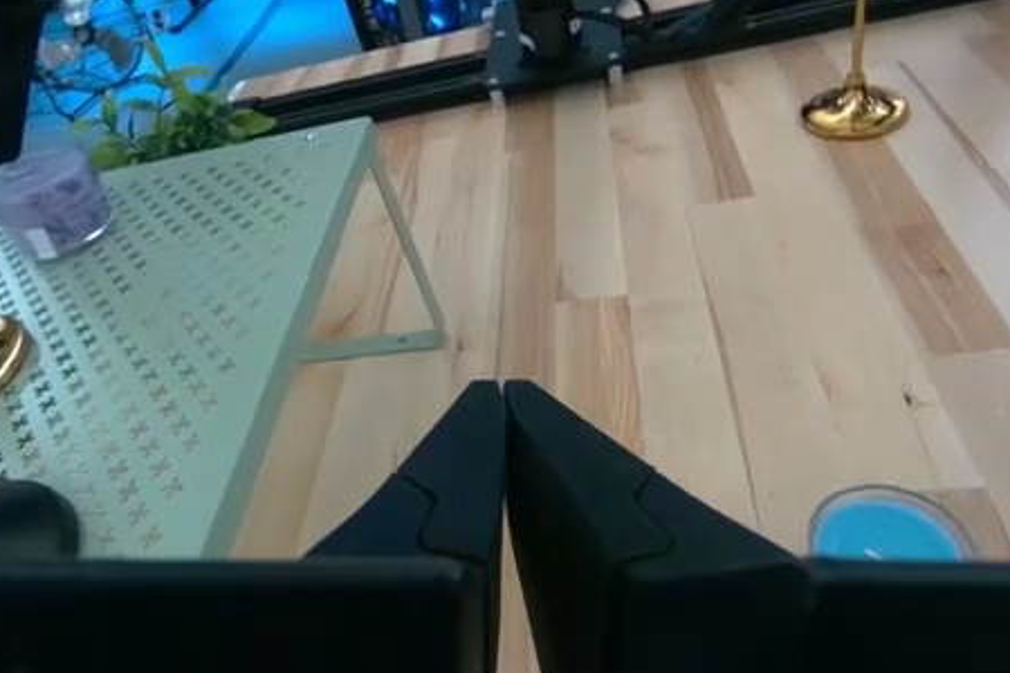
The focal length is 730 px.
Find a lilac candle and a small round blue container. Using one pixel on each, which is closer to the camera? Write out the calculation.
Lilac candle: at (46, 196), depth ≈ 33.6 cm
Small round blue container: at (874, 521), depth ≈ 27.3 cm
Compare the depths: 27.3 < 33.6
Answer: small round blue container
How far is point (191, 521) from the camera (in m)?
0.21
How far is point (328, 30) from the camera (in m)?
3.25
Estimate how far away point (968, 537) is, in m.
0.29
